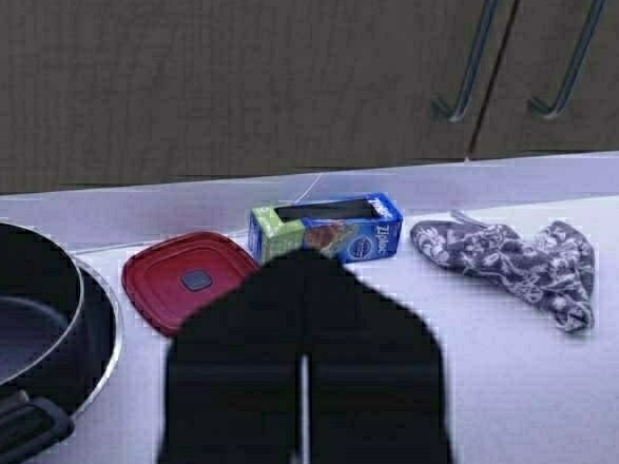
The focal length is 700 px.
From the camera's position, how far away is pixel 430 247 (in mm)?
899

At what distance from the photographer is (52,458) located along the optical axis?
624mm

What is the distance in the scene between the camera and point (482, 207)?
3.356ft

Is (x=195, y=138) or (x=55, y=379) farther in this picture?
(x=55, y=379)

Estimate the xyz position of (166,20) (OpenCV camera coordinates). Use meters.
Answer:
(-0.078, -0.115, 0.383)

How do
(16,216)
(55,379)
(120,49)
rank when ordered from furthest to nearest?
(16,216) → (55,379) → (120,49)

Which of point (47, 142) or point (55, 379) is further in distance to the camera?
point (55, 379)

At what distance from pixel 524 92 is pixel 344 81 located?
0.451ft

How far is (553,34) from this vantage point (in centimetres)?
46.7

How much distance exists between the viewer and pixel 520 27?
455 mm

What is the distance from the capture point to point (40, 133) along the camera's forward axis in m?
0.40

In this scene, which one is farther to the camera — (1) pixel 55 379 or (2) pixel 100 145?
(1) pixel 55 379

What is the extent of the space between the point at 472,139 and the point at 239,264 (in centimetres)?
40.7

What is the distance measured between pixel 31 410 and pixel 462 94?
0.40m

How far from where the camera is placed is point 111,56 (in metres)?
0.38

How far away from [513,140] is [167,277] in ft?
1.48

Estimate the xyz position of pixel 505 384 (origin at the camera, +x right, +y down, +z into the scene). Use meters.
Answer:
(0.215, 0.167, 0.761)

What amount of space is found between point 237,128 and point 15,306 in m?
0.43

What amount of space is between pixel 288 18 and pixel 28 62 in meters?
0.14

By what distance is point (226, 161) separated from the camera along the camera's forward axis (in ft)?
1.46

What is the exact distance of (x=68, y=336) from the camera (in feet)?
1.96

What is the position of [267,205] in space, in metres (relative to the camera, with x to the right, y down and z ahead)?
(-0.053, -0.034, 0.884)

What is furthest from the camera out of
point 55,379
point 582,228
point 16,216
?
point 582,228
